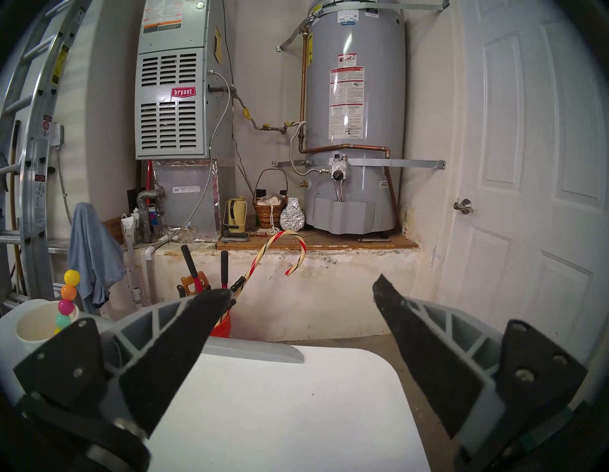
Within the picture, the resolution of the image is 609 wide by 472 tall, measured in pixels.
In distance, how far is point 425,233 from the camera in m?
1.25

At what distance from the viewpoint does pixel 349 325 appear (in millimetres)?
1374

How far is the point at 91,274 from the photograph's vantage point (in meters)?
0.82

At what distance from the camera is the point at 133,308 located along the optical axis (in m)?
1.19

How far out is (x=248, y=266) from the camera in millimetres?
1193

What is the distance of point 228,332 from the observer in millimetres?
1015

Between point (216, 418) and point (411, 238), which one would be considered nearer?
point (216, 418)

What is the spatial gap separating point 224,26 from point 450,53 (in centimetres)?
124.0

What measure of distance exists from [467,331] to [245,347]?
10.77 inches

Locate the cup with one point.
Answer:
(32, 326)

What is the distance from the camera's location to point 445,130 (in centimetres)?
105.2

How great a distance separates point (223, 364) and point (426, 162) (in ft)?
4.04

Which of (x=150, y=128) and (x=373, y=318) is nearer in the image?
(x=150, y=128)

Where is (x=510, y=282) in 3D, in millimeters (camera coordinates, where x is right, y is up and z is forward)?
(792, -195, 746)

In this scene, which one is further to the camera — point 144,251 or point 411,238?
point 411,238

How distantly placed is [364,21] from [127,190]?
67.75 inches

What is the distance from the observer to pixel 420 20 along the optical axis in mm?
1097

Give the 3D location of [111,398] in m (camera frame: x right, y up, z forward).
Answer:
(-0.050, -0.044, 0.047)
